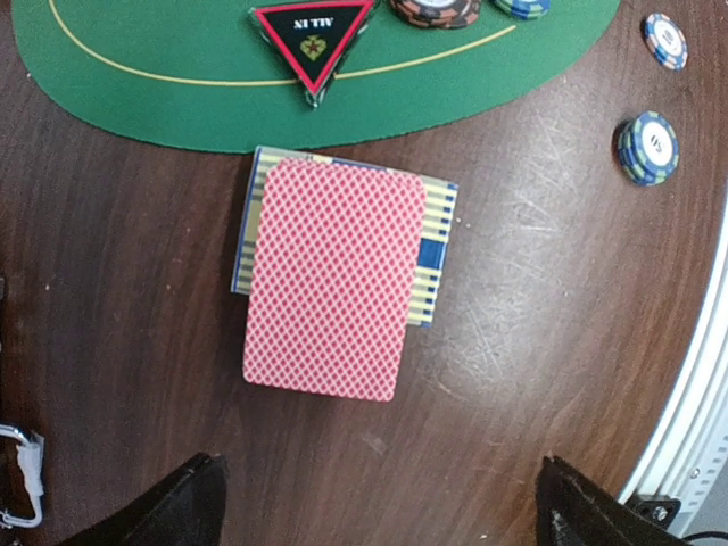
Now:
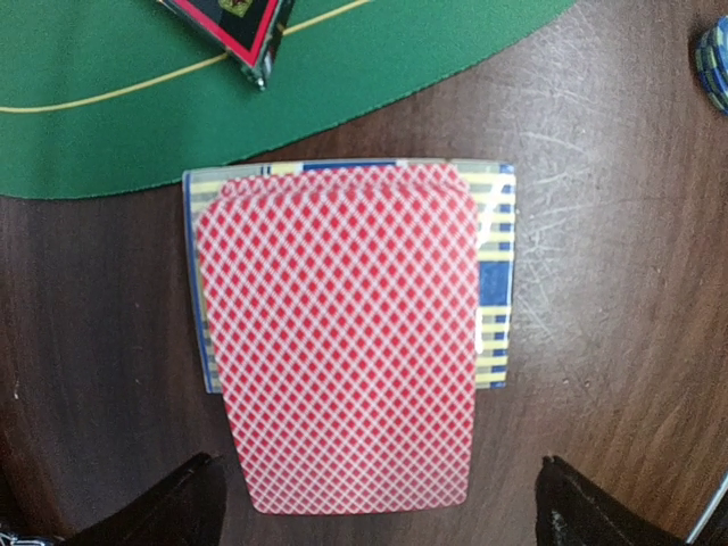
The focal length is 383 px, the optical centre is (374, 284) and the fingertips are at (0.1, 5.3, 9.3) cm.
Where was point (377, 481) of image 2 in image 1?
[329, 371]
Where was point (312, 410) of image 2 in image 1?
[300, 308]
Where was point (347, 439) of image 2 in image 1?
[317, 333]
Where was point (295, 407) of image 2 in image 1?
[289, 304]
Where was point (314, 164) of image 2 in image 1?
[339, 160]
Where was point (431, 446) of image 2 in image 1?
[369, 350]
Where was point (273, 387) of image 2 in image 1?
[280, 287]
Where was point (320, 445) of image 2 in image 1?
[298, 335]
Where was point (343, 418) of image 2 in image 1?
[318, 317]
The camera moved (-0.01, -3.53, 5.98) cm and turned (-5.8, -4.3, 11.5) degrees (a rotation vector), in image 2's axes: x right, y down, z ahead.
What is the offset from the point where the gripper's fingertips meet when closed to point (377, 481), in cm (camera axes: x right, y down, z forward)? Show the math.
Match in image 1: (329, 371)
Lens distortion: too large to triangulate
Depth ≈ 9.7 cm
Right of the camera ≈ 0.1 cm
Down from the camera ≈ 5.4 cm
Offset = (right, down, depth) - fingertips = (0.1, 5.4, 9.7) - (0.1, 5.3, 9.3) = (0.0, 0.1, 0.4) cm
Would closing now pinch that exact spot? yes
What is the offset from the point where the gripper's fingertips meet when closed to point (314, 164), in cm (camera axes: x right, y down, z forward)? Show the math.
Match in image 1: (339, 160)
Lens distortion: too large to triangulate
Depth ≈ 9.4 cm
Right of the camera ≈ -1.5 cm
Down from the camera ≈ -3.1 cm
Offset = (right, down, depth) - fingertips = (-1.5, -3.1, 9.4) - (0.1, 5.3, 9.3) = (-1.6, -8.4, 0.1) cm
Would closing now pinch that exact spot? no
